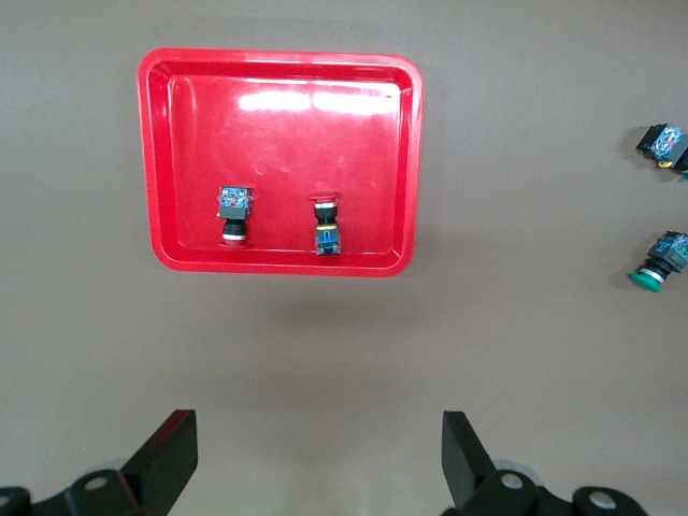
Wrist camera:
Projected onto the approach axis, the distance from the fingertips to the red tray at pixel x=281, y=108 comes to 36.7 cm.
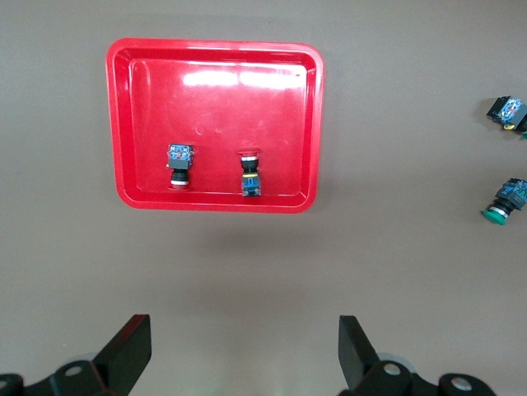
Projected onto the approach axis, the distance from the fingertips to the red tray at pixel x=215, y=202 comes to 37.7 cm.
